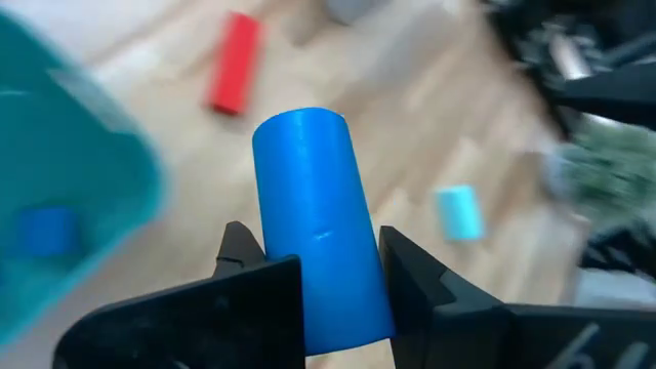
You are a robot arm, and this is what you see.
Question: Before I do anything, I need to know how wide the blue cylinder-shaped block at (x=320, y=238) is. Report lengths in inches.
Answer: 1

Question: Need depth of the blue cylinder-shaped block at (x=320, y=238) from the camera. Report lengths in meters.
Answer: 0.08

